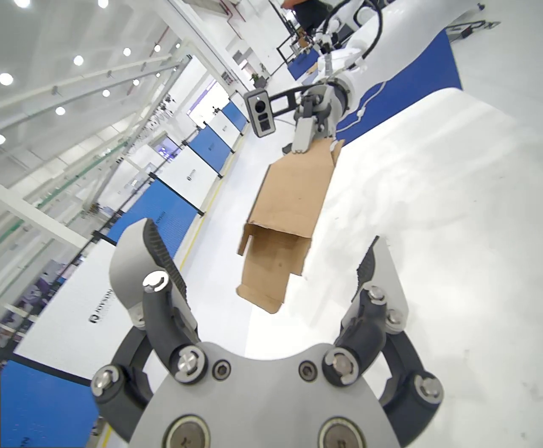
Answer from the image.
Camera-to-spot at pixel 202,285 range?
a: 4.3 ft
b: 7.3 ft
b: 7.3 ft
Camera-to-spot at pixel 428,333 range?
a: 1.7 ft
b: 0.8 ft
b: 0.8 ft
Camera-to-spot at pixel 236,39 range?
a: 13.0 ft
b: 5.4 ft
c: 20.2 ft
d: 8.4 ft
c: 20.2 ft
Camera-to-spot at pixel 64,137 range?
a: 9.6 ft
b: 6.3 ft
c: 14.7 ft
c: 14.7 ft
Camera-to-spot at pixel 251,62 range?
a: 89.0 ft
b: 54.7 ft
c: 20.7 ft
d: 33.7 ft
c: 20.7 ft
